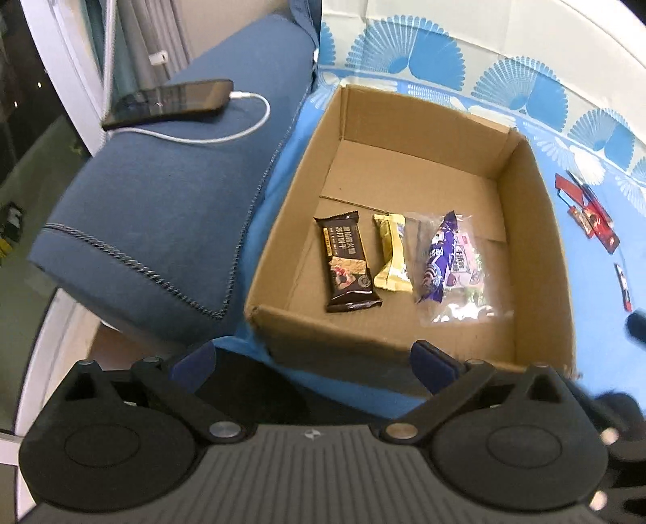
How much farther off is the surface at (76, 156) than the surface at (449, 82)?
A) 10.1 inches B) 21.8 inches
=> A)
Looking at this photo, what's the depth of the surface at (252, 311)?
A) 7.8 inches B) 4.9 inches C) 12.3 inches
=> A)
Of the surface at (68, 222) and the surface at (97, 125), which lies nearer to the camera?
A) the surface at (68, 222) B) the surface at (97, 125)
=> A)
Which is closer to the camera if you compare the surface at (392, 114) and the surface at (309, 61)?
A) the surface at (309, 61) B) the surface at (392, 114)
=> B)
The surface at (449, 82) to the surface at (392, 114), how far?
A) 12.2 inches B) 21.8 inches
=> A)
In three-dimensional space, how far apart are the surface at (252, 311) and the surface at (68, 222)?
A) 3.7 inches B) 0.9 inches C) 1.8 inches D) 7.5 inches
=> D)
